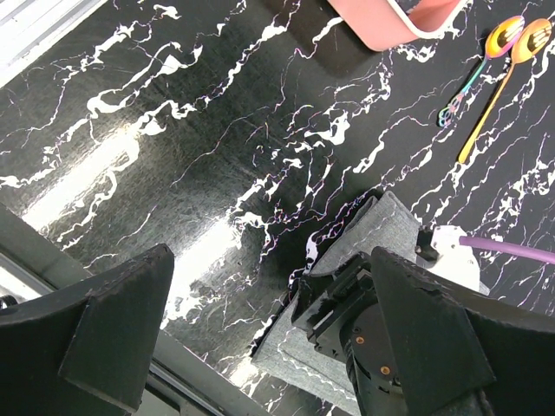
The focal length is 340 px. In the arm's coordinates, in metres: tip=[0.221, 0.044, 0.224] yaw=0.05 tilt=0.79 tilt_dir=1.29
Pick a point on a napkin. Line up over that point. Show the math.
Napkin: pixel (382, 221)
Spot straight below the gripper: (210, 204)
Error right in the picture ≈ 0.208 m
Error up in the picture ≈ -0.025 m
Picture right, in the arm's axes = (cos(yaw), sin(yaw)) = (cos(0.05), sin(0.05)) = (0.999, 0.050)
Picture up, in the arm's axes = (-sin(yaw), cos(yaw)) = (-0.050, 0.999)
Move = error right × picture right + error up × picture up = 0.208 × (0.999, 0.050) + (-0.025) × (-0.050, 0.999) = (0.209, -0.015) m
New position = tip + move = (0.221, 0.044) + (0.209, -0.015) = (0.430, 0.029) m
Length of the move = √(0.209² + (-0.015)²) = 0.210 m
Lined up already (within 0.02 m)? 0.210 ≥ 0.02, so no
